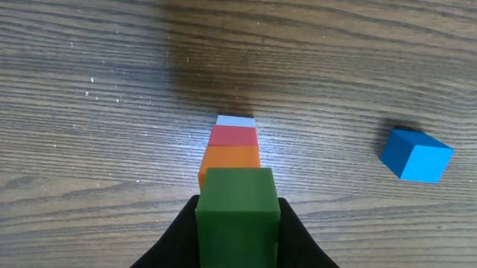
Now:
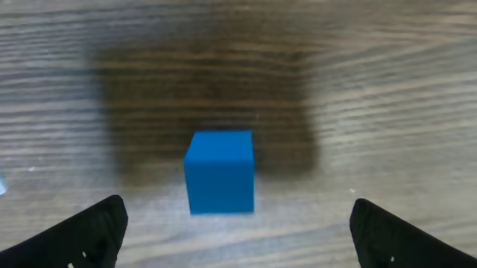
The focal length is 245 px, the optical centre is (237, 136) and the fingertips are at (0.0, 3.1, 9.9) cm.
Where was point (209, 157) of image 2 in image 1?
[428, 146]
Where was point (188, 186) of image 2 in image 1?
[410, 161]
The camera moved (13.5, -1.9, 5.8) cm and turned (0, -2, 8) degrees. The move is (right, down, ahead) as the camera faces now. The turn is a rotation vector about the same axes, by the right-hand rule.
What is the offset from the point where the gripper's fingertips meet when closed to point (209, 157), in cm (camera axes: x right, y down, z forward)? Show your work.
Same point in image 1: (428, 146)
Lens distortion: small
With the camera's turn undone = (428, 146) rotated by (0, 2, -8) degrees = (442, 118)
Shift in x = 442 - 209 = 233 px
Pixels from centre = 442 - 237 = 205 px
Depth = (focal length * move right - pixels from centre * move ahead) / shift = (245 * 13.5 - 205 * 5.8) / 233 = (3307.5 - 1189) / 233 = 2118.5 / 233 = 9.1 cm
Right of the camera = (x - centre x) * depth / focal length = (209 - 237) * 9.1 / 245 = -1.0 cm
Down from the camera = (y - centre y) * depth / focal length = (157 - 136) * 9.1 / 245 = 0.8 cm
Offset = (right, down, depth) - fingertips = (-1.0, 0.8, 9.1) - (0.0, 3.1, 9.9) = (-1.0, -2.3, -0.8) cm
Between the fingers? no
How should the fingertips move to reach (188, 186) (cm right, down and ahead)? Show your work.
Same point in image 1: (410, 161)
Lens distortion: small
With the camera's turn undone = (410, 161) rotated by (0, 2, -8) degrees = (425, 136)
Shift in x = 425 - 188 = 237 px
Pixels from centre = 425 - 237 = 188 px
Depth = (focal length * move right - pixels from centre * move ahead) / shift = (245 * 13.5 - 188 * 5.8) / 237 = (3307.5 - 1090.4) / 237 = 2217.1 / 237 = 9.4 cm
Right of the camera = (x - centre x) * depth / focal length = (188 - 237) * 9.4 / 245 = -1.9 cm
Down from the camera = (y - centre y) * depth / focal length = (186 - 136) * 9.4 / 245 = 1.9 cm
Offset = (right, down, depth) - fingertips = (-1.9, 1.9, 9.4) - (0.0, 3.1, 9.9) = (-1.9, -1.2, -0.5) cm
Between the fingers? maybe
